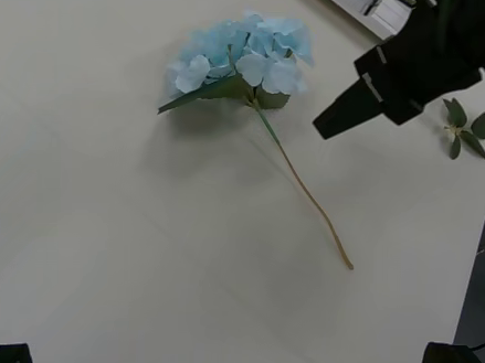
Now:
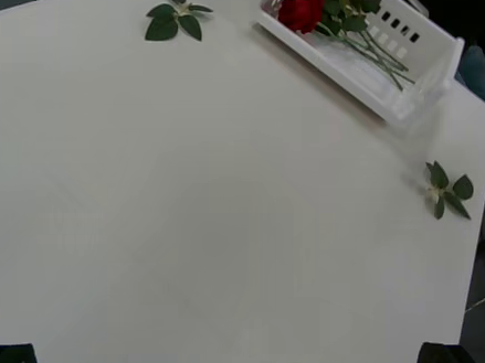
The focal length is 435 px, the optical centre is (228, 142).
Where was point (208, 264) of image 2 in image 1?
[202, 205]
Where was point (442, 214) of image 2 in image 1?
[458, 154]
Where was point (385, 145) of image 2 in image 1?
hidden
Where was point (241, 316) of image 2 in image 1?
[237, 258]
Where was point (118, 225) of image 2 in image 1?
[105, 165]
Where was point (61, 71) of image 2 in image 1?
[42, 0]
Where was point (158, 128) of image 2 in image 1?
[150, 62]
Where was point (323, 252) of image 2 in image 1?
[327, 193]
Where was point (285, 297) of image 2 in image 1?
[285, 239]
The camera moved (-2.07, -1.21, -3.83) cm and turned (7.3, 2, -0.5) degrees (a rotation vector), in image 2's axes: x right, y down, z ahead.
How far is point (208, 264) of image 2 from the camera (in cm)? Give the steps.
Match in image 1: (202, 205)
Lens distortion: small
Corrected for the turn = (202, 205) rotated by (-7.3, -2, 0.5) degrees = (185, 263)
Disparity in x = 185 - 208 = -23 px
Pixels from centre = 185 - 228 = -43 px
Depth = (focal length * move right - pixels from centre * move ahead) / disparity = (435 * (-2.07) - (-43) * (-3.83)) / (-23) = (-900.45 - 164.69) / (-23) = -1065.14 / (-23) = 46.3 cm
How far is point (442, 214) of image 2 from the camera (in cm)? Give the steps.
Match in image 1: (458, 154)
Lens distortion: small
Corrected for the turn = (458, 154) rotated by (-7.3, -2, 0.5) degrees = (441, 211)
Disparity in y = 211 - 214 = -3 px, too small to triangulate
Depth ≈ 68.0 cm
